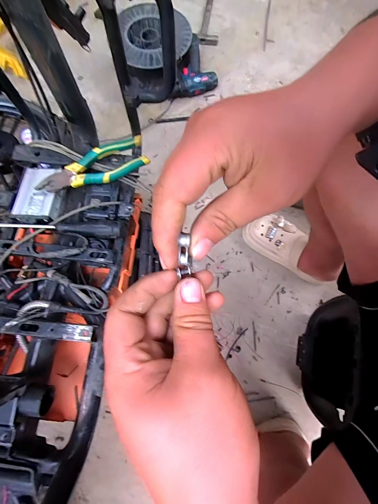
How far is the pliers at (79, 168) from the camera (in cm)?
42.5
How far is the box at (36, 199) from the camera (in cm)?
44.7
